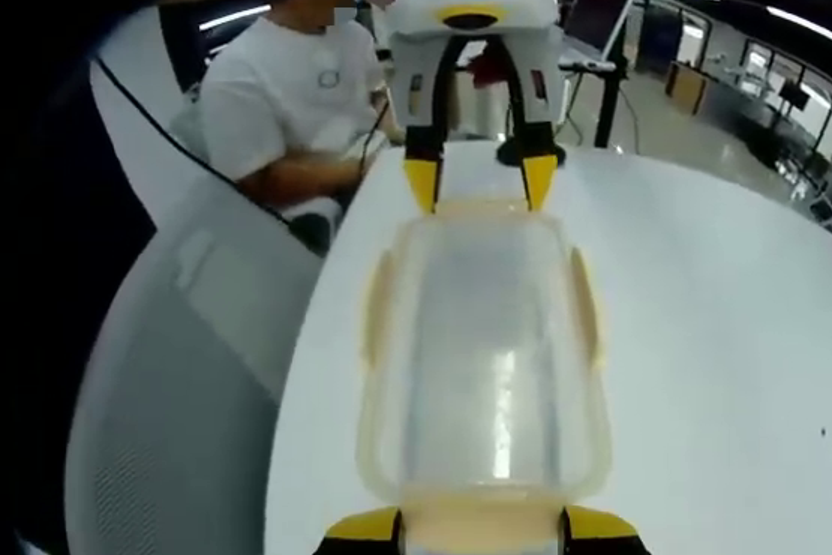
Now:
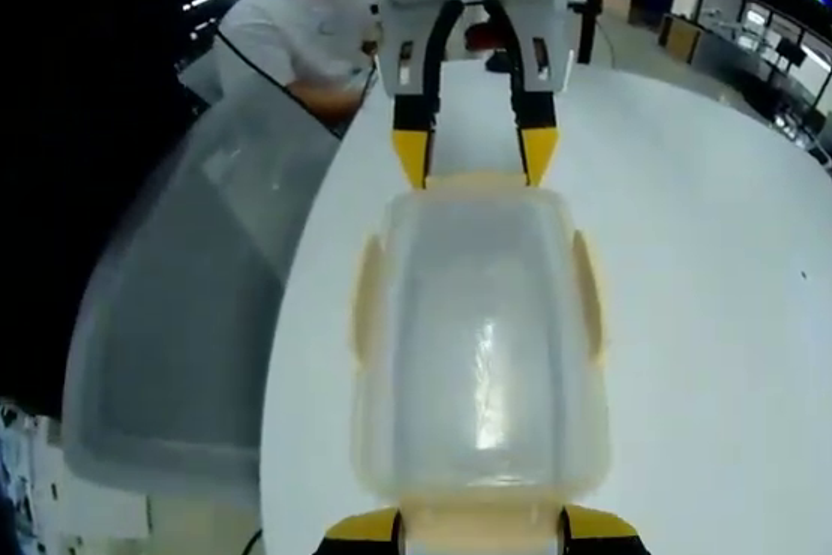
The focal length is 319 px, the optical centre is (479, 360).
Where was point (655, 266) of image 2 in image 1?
[672, 490]
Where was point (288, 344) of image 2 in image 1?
[279, 550]
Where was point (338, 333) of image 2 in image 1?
hidden
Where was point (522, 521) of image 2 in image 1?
moved
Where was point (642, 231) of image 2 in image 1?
[665, 443]
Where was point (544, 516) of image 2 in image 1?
moved
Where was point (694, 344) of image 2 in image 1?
out of view
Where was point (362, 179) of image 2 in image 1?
[342, 344]
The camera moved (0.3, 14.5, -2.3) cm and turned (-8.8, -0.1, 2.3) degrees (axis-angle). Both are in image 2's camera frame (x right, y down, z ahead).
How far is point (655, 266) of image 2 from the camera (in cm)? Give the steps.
Match in image 1: (672, 490)
Lens distortion: too large to triangulate
Estimated depth: about 23.6 cm
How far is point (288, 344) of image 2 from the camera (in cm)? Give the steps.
Match in image 1: (279, 550)
Lens distortion: too large to triangulate
Estimated depth: about 23.2 cm
